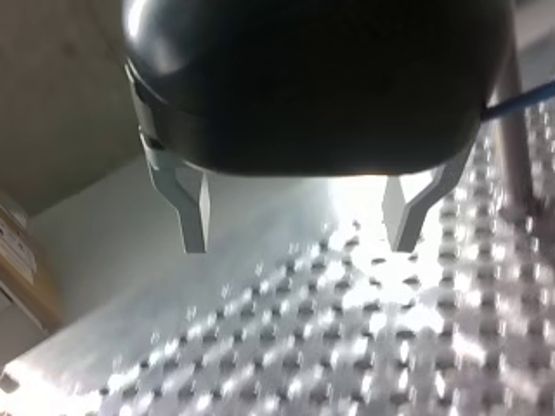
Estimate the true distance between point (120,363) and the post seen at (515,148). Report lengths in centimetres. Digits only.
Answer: 19.1
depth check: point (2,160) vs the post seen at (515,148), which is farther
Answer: point (2,160)
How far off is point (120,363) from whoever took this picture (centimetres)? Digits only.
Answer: 23.6
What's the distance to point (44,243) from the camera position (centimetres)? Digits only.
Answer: 201.6
